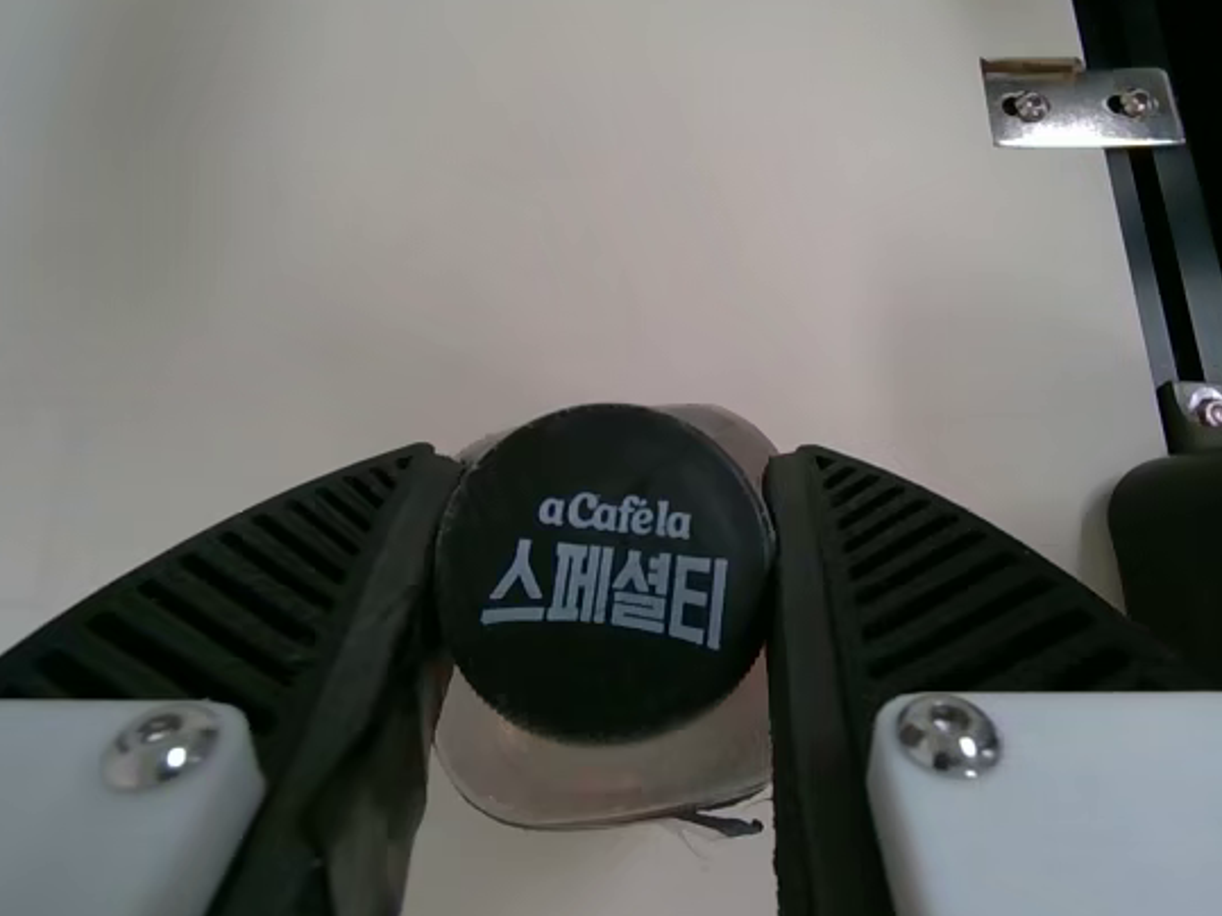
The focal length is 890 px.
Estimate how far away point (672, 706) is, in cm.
9.7
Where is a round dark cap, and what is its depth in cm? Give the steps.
Pixel: (604, 545)
Endpoints: (604, 406), (604, 740)
Span in the image = 740 - 406 = 334 px
Actual span: about 3.8 cm
Depth = focal length * actual span / span in the image = 890 * 3.8 / 334 = 10.1 cm
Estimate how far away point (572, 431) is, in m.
0.11
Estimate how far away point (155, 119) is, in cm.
31.2
